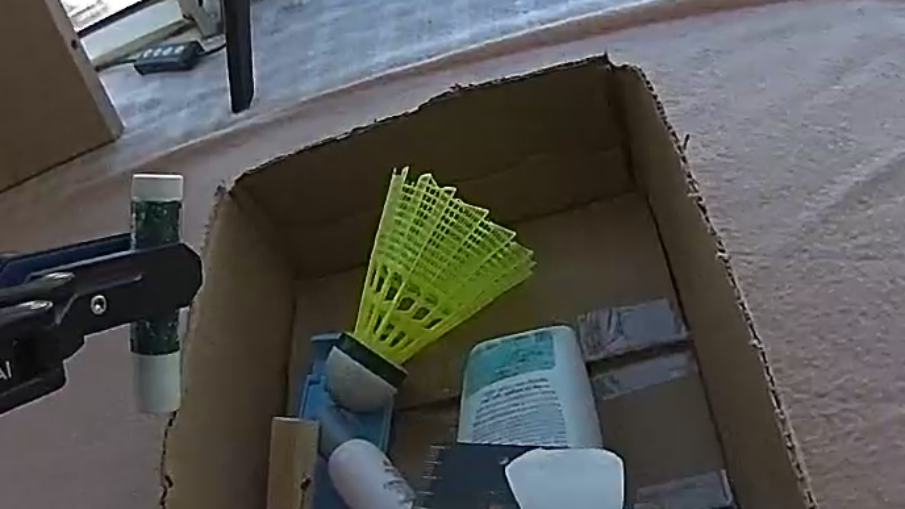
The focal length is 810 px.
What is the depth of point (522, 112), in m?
0.296
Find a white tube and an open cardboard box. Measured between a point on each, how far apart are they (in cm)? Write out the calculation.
White tube: pixel (530, 388), depth ≈ 24.4 cm
Open cardboard box: pixel (707, 253), depth ≈ 23.2 cm
Difference across the image ≈ 6.5 cm
Depth difference = 24.4 - 23.2 = 1.2 cm
Straight-line distance = sqrt(difference across the image^2 + depth difference^2) = sqrt(6.5^2 + 1.2^2) = 6.6 cm
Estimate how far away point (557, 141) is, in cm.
30.7
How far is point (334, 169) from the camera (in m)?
0.303
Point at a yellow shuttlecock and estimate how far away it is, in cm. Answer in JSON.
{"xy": [436, 255], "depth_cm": 26.0}
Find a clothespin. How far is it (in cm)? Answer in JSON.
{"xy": [291, 505], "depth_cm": 24.4}
